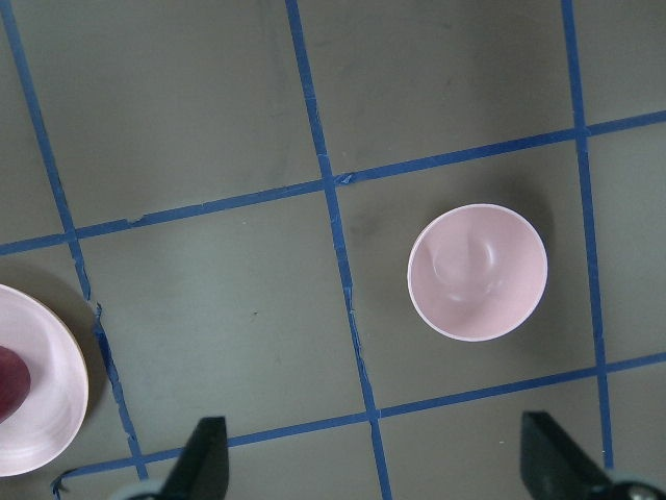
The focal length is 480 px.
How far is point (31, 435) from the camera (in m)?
0.47
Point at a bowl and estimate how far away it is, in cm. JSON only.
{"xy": [477, 270], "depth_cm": 45.9}
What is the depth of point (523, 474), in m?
0.14
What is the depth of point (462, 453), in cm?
50.1
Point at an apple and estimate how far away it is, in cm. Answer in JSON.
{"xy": [15, 375], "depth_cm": 44.2}
